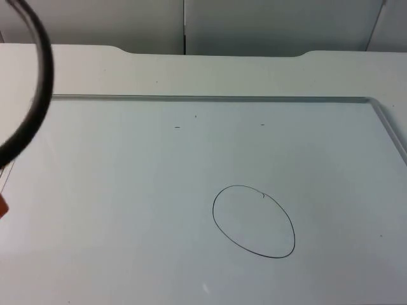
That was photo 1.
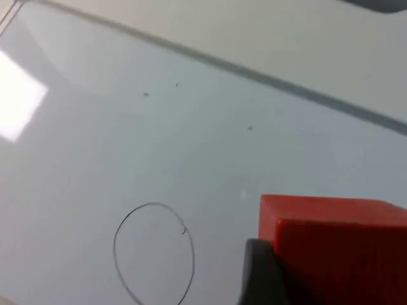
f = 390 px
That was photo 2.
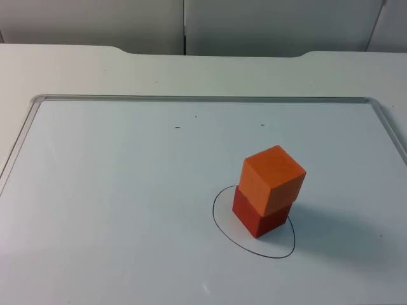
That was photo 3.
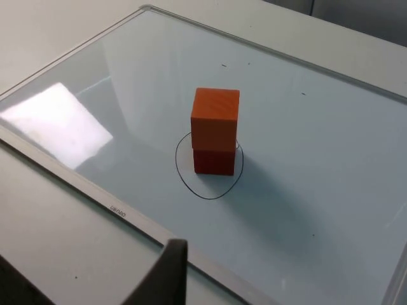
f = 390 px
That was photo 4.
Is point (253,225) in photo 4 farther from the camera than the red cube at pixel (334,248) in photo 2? Yes.
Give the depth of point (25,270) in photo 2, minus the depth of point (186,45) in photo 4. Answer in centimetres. -23.8 centimeters.
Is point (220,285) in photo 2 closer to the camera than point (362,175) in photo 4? Yes.
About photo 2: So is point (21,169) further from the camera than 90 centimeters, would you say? No.
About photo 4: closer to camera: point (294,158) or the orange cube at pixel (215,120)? The orange cube at pixel (215,120).
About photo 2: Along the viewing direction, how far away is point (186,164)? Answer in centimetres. 45.8 centimeters.
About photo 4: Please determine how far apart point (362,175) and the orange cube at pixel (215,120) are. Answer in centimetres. 20.6 centimeters.
